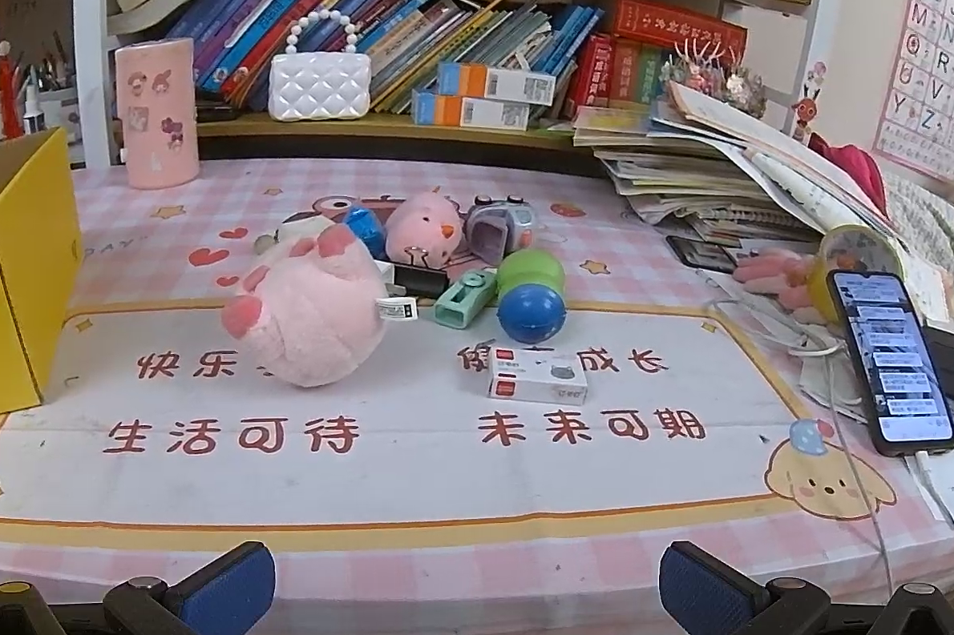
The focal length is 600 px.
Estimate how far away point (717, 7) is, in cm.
80.6
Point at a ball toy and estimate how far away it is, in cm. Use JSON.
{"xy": [530, 299], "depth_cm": 36.1}
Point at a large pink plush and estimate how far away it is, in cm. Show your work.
Position in the image: (305, 319)
Edge pixels: (264, 368), (364, 246)
Apparent size = √((364 − 264)² + (368 − 246)²) = 158 px
True size ≈ 8.0 cm
Depth = focal length × true size / apparent size = 600 × 8.0 / 158 = 30.4 cm
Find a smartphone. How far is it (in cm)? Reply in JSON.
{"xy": [891, 360], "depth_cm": 36.2}
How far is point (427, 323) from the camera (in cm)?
38.9
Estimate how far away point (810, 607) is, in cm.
7.7
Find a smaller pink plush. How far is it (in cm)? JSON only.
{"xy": [422, 228], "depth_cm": 40.9}
